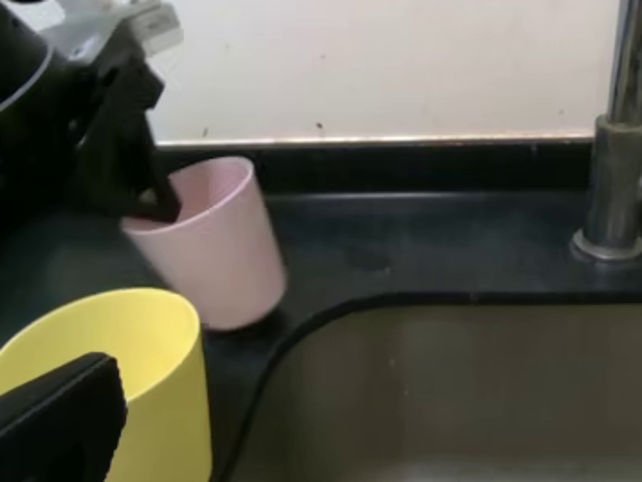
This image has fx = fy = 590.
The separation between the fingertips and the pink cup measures 229 mm.
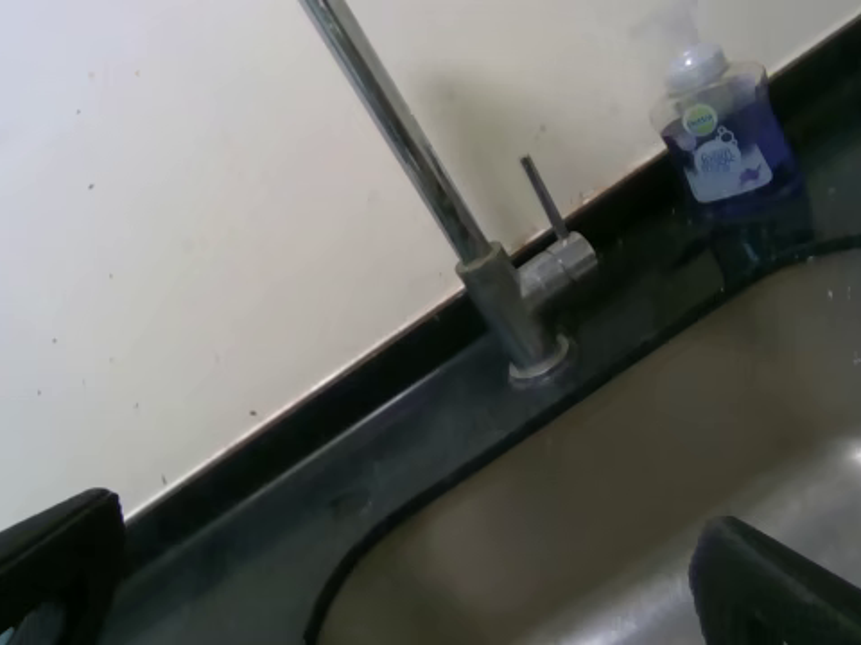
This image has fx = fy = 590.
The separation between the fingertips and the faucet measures 308 mm.
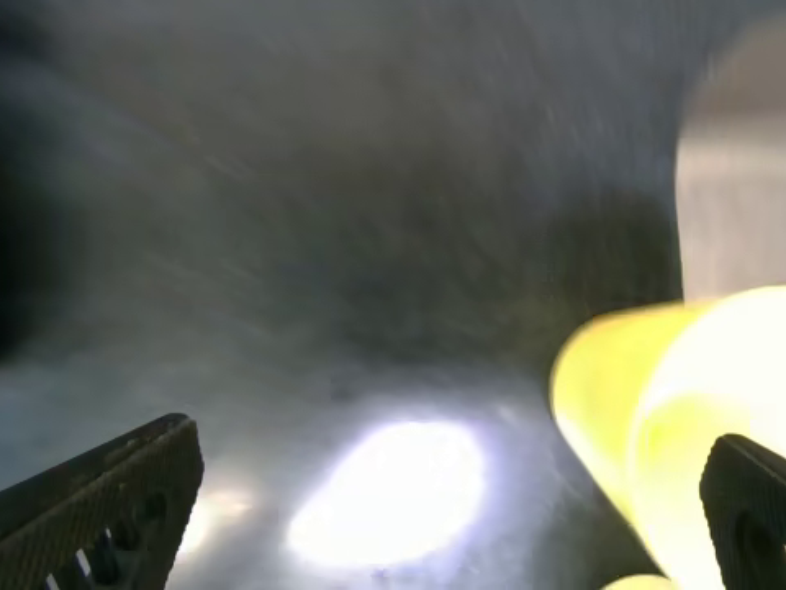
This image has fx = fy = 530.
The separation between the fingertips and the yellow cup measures 97 mm.
